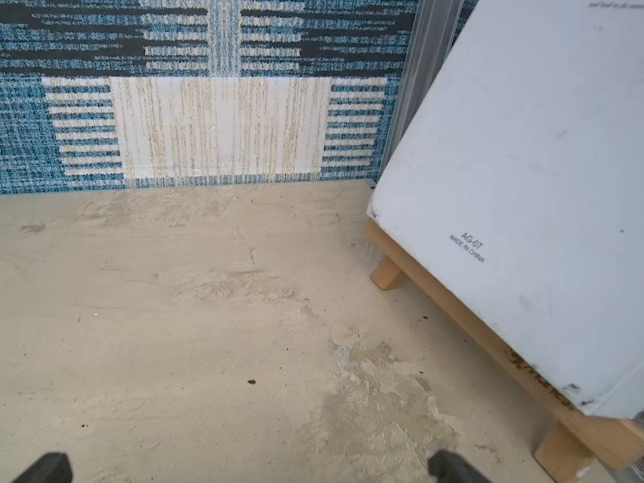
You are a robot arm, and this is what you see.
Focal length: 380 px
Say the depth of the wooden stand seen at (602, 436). about 195 millimetres
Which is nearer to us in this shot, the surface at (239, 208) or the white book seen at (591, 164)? the white book seen at (591, 164)
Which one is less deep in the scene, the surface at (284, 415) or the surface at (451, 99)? the surface at (284, 415)
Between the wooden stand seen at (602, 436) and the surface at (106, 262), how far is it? about 339 millimetres
